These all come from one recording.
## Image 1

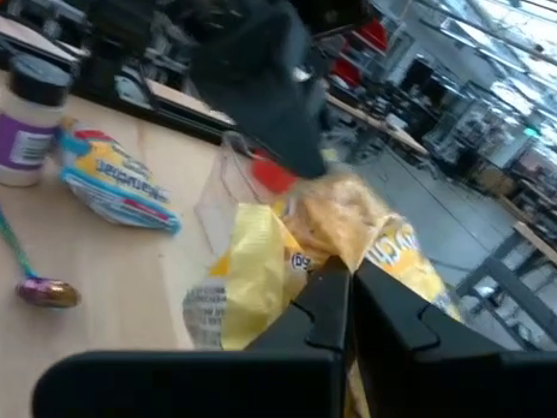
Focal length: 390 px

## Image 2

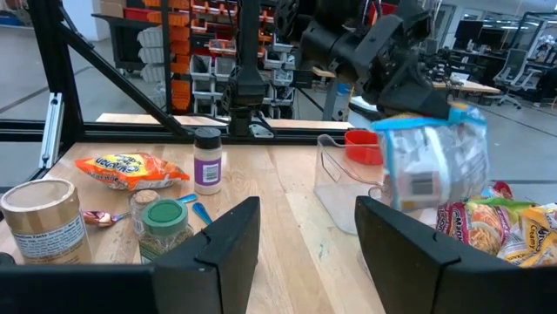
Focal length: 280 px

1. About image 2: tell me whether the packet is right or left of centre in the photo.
right
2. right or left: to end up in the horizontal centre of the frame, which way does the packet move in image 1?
right
